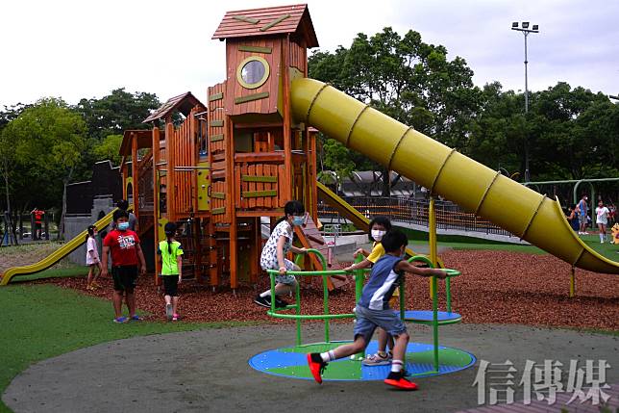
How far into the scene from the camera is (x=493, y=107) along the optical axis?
54.7m

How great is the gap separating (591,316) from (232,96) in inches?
326

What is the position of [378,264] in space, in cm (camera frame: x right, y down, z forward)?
(68, 57, 711)

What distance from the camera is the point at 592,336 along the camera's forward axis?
956 cm

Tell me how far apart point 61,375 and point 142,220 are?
41.2 feet

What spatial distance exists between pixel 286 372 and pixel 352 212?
12751 millimetres

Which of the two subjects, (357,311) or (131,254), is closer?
(357,311)

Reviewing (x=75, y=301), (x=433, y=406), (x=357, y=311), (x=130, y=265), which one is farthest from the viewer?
(x=75, y=301)

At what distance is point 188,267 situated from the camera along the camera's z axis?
16.2m

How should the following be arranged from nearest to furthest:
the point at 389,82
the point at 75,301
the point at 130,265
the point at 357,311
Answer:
the point at 357,311, the point at 130,265, the point at 75,301, the point at 389,82

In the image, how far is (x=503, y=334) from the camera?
9953 millimetres

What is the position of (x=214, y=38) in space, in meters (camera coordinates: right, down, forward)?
(-2.01, -3.57, 15.33)

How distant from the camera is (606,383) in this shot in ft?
21.6

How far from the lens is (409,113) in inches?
1742

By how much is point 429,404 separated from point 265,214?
9.14m

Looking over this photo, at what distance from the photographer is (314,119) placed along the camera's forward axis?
49.8 ft

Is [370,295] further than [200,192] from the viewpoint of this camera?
No

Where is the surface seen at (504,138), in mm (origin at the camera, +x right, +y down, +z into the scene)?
(13105, -4595, 48625)

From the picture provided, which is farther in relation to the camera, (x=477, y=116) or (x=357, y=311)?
(x=477, y=116)

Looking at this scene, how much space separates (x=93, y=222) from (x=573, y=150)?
35.9 m

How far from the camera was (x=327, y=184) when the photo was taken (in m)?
52.3

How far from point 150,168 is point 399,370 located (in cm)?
1363

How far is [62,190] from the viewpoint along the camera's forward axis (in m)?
48.6
